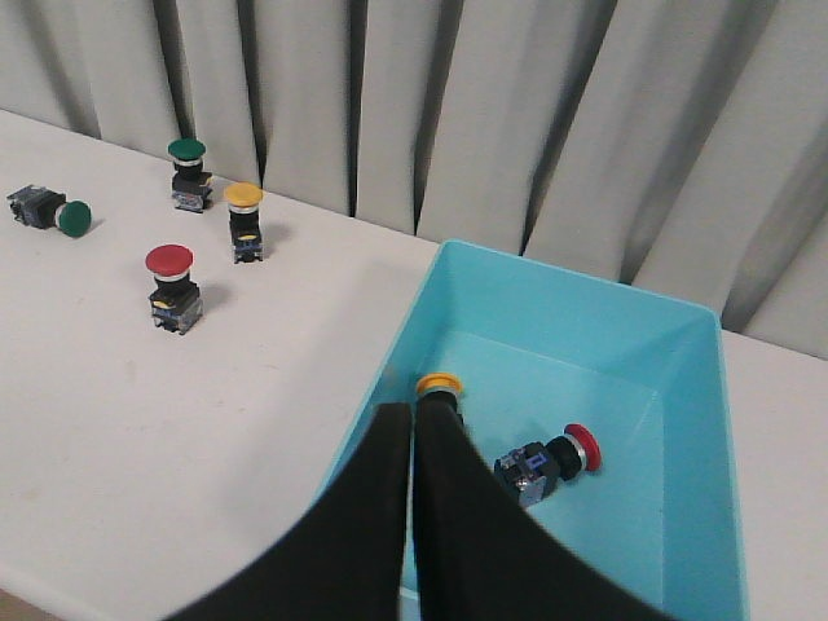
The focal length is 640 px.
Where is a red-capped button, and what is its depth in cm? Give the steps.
Position in the image: (555, 458)
Endpoints: (536, 441), (558, 485)
Apparent span = √((558 − 536)² + (485 − 441)²) = 49 px
Physical span ≈ 3.6 cm
Depth = focal length × physical span / apparent span = 640 × 3.6 / 49 = 47.0 cm
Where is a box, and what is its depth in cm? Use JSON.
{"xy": [673, 356], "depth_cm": 57.4}
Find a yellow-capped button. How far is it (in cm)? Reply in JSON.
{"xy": [439, 390], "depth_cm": 52.0}
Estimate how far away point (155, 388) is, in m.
0.54
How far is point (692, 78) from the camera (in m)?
0.56
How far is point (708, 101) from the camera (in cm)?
57.1
